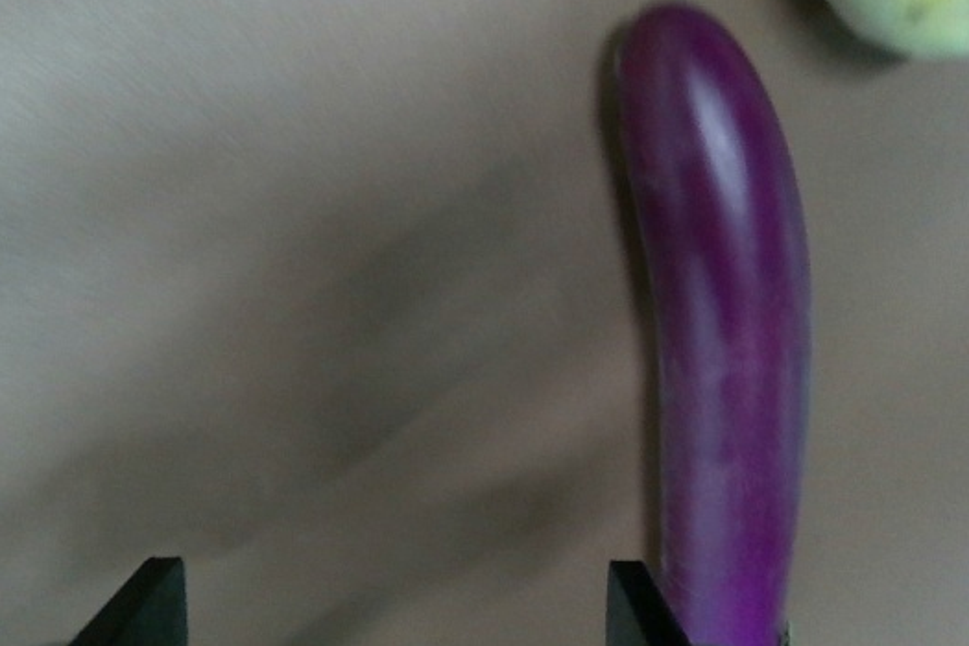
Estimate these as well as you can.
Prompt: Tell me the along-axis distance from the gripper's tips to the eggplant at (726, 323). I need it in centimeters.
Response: 1.9 cm

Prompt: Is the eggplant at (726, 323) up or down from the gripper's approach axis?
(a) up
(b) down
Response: a

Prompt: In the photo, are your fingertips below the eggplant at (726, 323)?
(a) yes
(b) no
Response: a

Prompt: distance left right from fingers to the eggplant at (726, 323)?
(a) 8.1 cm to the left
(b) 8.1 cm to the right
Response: b

